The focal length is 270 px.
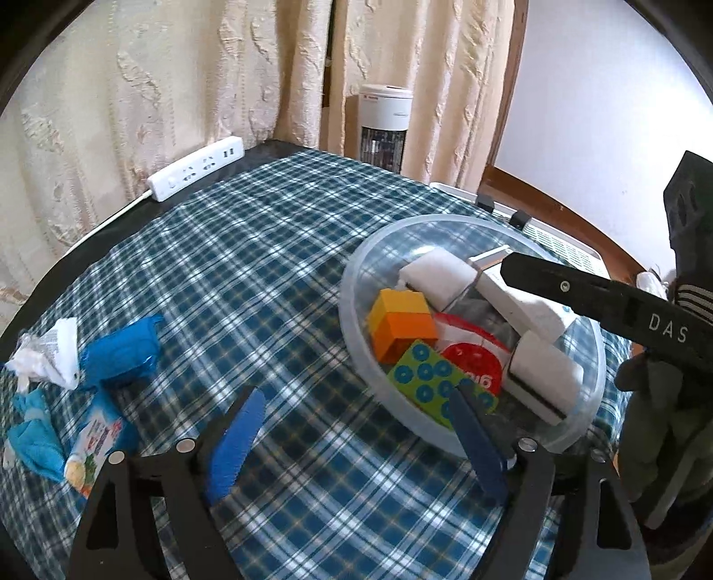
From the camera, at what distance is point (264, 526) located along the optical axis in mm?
114

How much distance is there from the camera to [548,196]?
1869 millimetres

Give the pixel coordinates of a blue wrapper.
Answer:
(123, 353)

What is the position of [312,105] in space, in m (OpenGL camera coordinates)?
(-0.086, 0.391, -0.401)

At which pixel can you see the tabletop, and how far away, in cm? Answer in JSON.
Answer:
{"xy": [276, 250], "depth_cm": 24.9}

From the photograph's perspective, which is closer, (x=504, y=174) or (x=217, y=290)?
(x=217, y=290)

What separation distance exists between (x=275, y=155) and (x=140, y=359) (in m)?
0.410

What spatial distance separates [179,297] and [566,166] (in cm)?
265.1

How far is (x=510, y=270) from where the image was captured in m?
0.124

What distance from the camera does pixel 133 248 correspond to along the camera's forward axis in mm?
254

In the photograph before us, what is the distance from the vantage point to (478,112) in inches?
33.14

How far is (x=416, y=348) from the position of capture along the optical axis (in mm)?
145

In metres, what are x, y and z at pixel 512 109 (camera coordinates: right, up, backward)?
(1.291, 1.701, -1.545)

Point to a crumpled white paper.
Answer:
(51,355)

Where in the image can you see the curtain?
[178,80]

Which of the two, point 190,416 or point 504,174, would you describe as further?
point 504,174

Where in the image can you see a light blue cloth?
(34,433)

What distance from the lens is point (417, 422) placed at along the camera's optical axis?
129mm

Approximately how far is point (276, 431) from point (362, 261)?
0.131 metres

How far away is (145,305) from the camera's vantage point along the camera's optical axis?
202mm

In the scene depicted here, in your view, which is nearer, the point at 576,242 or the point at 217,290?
the point at 217,290

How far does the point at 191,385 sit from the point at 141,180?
38.2 cm

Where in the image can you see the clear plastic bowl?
(352, 286)
